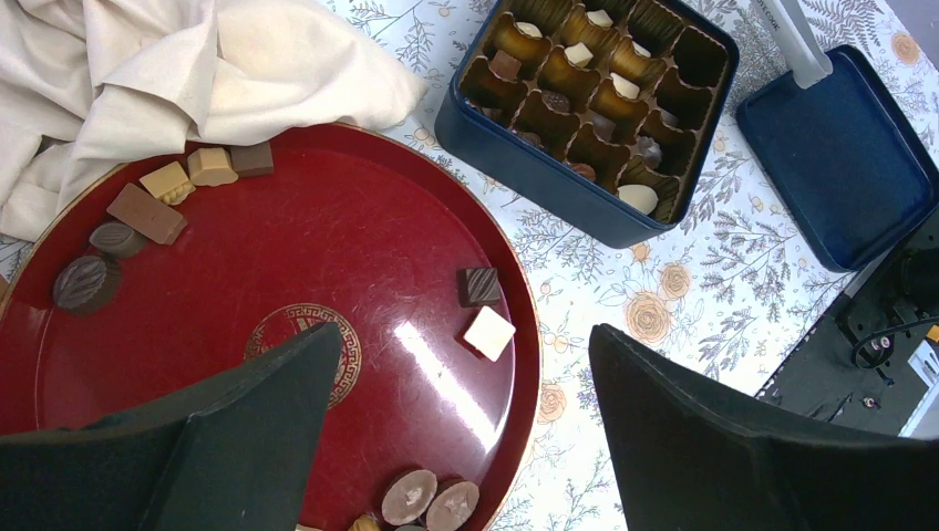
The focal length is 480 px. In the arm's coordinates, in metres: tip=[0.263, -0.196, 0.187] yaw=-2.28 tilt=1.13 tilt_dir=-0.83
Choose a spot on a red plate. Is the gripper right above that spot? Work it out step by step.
Red plate: at (333, 240)
Where the gripper would land: (398, 359)
Gap right in the image ≈ -0.047 m
Gap up in the image ≈ 0.076 m
Image right, in the arm's axes = (cos(yaw), sin(yaw)) = (cos(-2.28), sin(-2.28)) = (-0.651, -0.759)
Image up, in the arm's axes = (-sin(yaw), cos(yaw)) = (0.759, -0.651)
Move = gap right × image right + gap up × image up = -0.047 × (-0.651, -0.759) + 0.076 × (0.759, -0.651) = (0.088, -0.014) m
New position = tip + move = (0.263, -0.196) + (0.088, -0.014) = (0.351, -0.210) m
Length of the move = √(0.088² + (-0.014)²) = 0.089 m
Lined up (within 0.02 m)? 0.089 ≥ 0.02, so no
